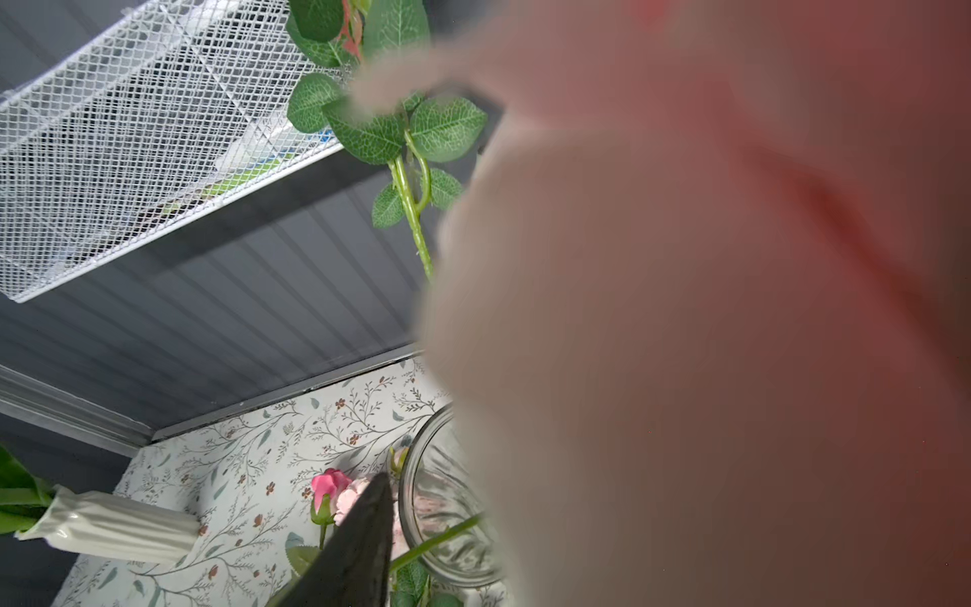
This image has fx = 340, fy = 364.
Relative to where the gripper currently aims, the green stem seen at (396,165) lies four centimetres left and seven centimetres up.
Ignoring sideways offset, the pink bloom seen at (328,483) is ahead of the fingertips along the gripper's axis by twenty-three centimetres.
The pink bloom seen at (328,483) lies to the gripper's left.
Along the gripper's pointing direction, the green stem seen at (396,165) lies ahead of the fingertips by thirteen centimetres.
